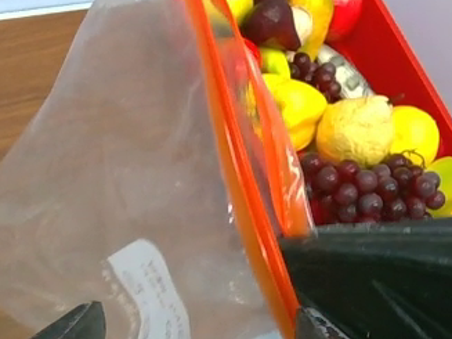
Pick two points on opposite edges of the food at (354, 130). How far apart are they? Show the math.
Actual size ≈ 7.1 cm
Edges: (318, 130), (393, 130)
Size in pixels = 393 - 318 = 75 px
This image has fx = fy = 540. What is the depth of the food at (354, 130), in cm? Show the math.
Depth = focal length · actual size / size in pixels = 540 · 7.1 / 75 = 51.1 cm
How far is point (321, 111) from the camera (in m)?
0.523
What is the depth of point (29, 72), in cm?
53.0
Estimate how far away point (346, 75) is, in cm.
65.4
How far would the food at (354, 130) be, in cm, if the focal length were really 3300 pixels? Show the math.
Depth = focal length · actual size / size in pixels = 3300 · 7.1 / 75 = 312.4 cm
